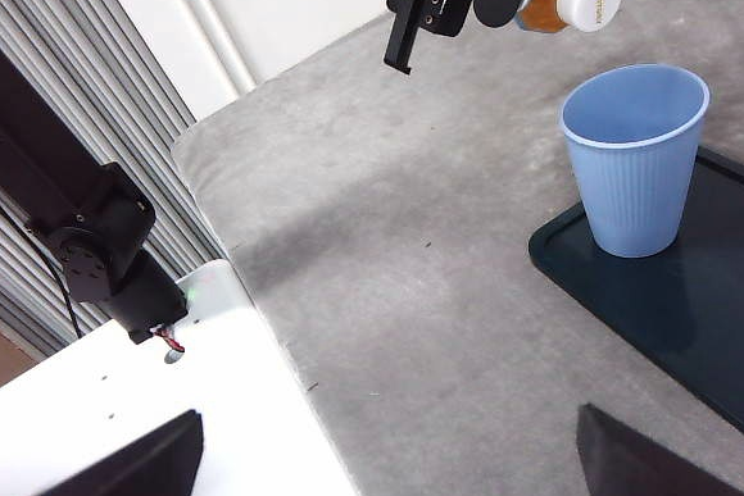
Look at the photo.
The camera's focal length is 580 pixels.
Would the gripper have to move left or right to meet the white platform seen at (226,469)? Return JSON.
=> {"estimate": "left"}
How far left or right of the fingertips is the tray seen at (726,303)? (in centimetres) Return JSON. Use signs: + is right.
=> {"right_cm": 21}
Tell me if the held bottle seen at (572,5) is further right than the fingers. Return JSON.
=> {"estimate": true}
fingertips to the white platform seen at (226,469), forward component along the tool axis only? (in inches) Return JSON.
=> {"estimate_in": 9}
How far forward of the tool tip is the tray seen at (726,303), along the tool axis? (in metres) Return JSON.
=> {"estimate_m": 0.23}
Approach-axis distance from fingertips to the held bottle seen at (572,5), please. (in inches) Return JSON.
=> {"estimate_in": 12}
